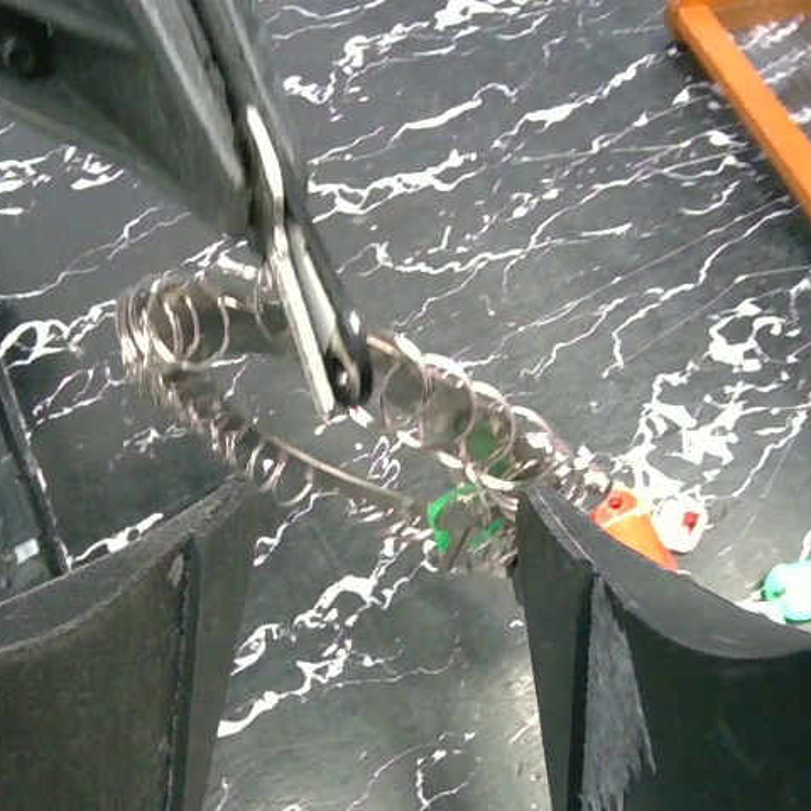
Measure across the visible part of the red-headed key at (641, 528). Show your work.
Physical size ≈ 3.5 cm
Edge pixels: (605, 499), (672, 553)
Size in pixels = sqrt((672 - 605)^2 + (553 - 499)^2) = 86 px
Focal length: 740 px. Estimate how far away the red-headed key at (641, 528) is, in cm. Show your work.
Distance from the camera = focal length * physical size / size in pixels = 740 * 3.5 / 86 = 30.1 cm
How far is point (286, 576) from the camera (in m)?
0.313
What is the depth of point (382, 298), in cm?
38.4
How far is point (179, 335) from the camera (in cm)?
14.7
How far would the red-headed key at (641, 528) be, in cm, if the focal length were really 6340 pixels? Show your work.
Distance from the camera = focal length * physical size / size in pixels = 6340 * 3.5 / 86 = 258.0 cm
